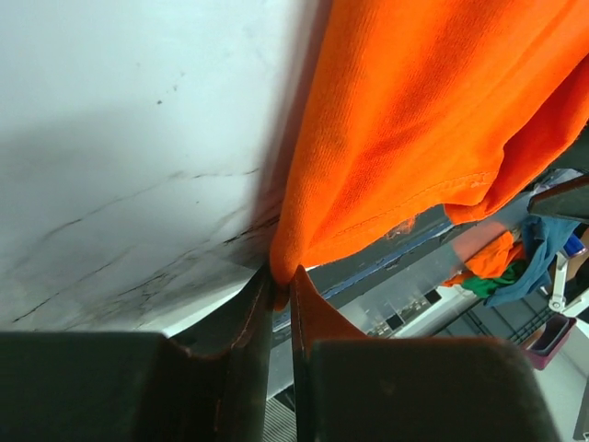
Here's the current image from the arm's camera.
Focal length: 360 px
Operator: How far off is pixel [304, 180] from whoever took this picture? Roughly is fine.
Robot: About 10 cm.
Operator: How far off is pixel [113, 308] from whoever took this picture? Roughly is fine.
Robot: About 11 cm.
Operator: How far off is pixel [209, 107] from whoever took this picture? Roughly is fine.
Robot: About 7 cm.
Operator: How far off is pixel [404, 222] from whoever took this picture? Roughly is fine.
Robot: About 20 cm.
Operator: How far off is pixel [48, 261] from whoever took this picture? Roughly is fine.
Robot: About 8 cm.
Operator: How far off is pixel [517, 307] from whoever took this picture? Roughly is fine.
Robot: About 252 cm.
